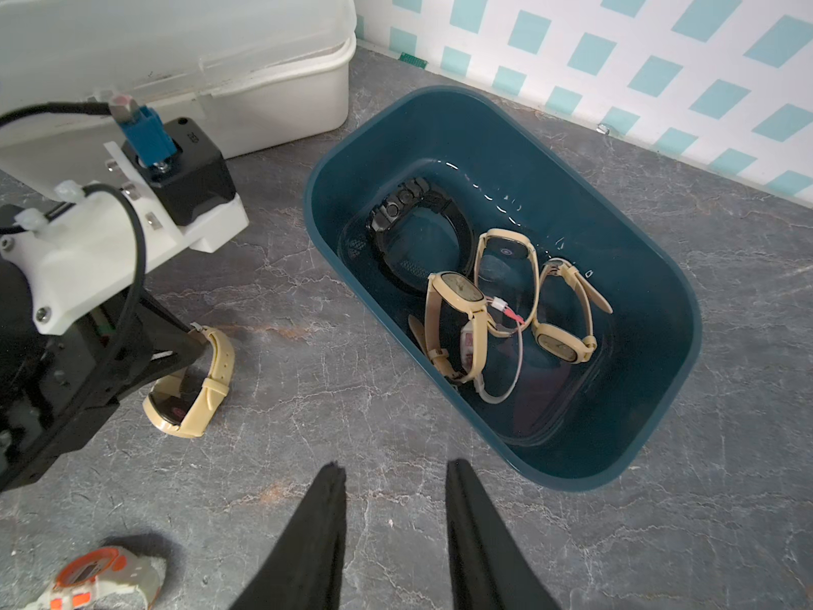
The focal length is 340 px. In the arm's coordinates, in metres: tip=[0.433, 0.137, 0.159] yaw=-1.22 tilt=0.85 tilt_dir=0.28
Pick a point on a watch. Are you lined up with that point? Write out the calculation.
Watch: pixel (178, 418)
Spot straight below the gripper: (376, 463)
Error right in the picture: about -0.126 m
Error up in the picture: about 0.024 m
Picture right, in the arm's axes = (cos(yaw), sin(yaw)) = (cos(-1.22), sin(-1.22)) = (0.344, -0.939)
Picture up, in the arm's axes = (-sin(yaw), cos(yaw)) = (0.939, 0.344)
Move = error right * picture right + error up * picture up = -0.126 * (0.344, -0.939) + 0.024 * (0.939, 0.344) = (-0.021, 0.127) m
New position = tip + move = (0.433, 0.137) + (-0.021, 0.127) = (0.412, 0.264) m
Length of the move = sqrt((-0.021)^2 + 0.127^2) = 0.129 m
Lined up (within 0.02 m)? 0.129 >= 0.02, so no
